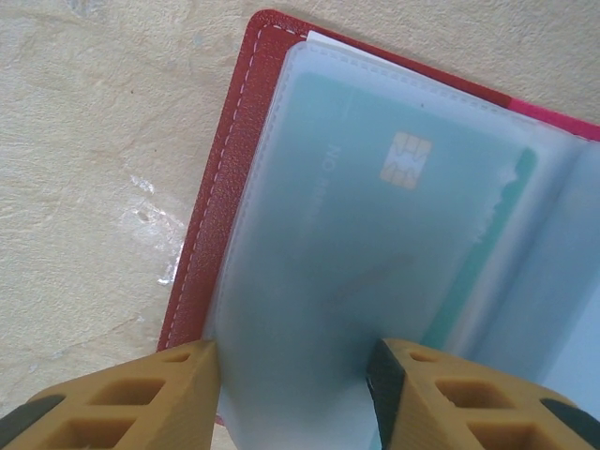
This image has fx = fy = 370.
Query: how do i move the hand so it points straight at the teal card, left/right and up/down
A) right by 2 cm; up by 4 cm
B) right by 2 cm; down by 4 cm
Result: A) right by 2 cm; up by 4 cm
Query: fingertips to the open card holder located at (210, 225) under 8 cm?
A) Yes
B) No
Result: A) Yes
Query: For a student exercise: find the displacement, in the gripper frame, from the fingertips to the gold chip.
A) left by 2 cm; up by 5 cm; forward by 1 cm
B) right by 2 cm; down by 5 cm; forward by 1 cm
C) left by 2 cm; down by 5 cm; forward by 1 cm
D) right by 2 cm; up by 5 cm; forward by 1 cm
Result: D) right by 2 cm; up by 5 cm; forward by 1 cm
Query: Depth estimate for the teal card, please.
A) 4 cm
B) 2 cm
C) 8 cm
D) 1 cm
Result: C) 8 cm
